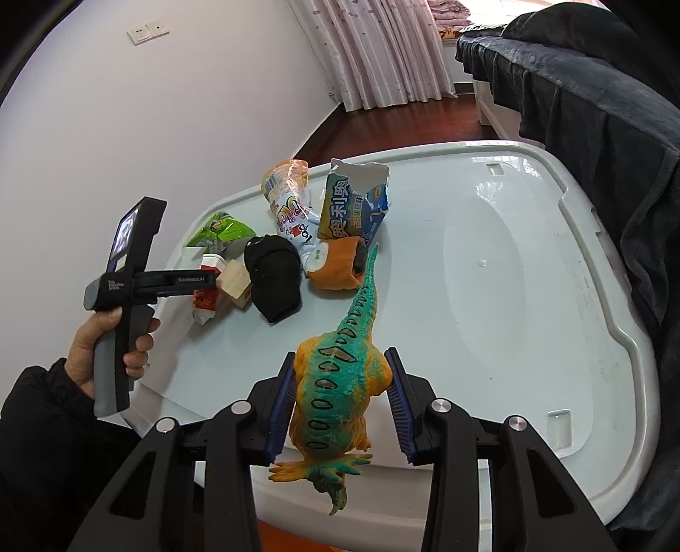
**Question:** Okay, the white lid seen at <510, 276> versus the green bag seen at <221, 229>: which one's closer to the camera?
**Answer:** Going with the white lid.

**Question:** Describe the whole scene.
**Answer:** A gripper holds a toy dinosaur over a white plastic surface, where snack packages and rolled-up fabric items are grouped together. On the left, a hand holds another black and grey gripper device near the group. Behind are a pale wall, a light patterned curtain, a reddish-brown floor and furniture draped in dark fabric.

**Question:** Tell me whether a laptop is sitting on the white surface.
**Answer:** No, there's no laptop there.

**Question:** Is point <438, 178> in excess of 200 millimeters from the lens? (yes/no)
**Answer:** Yes

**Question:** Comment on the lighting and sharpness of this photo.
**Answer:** The photo is evenly lit and mostly sharp, with dark corners around the edges.

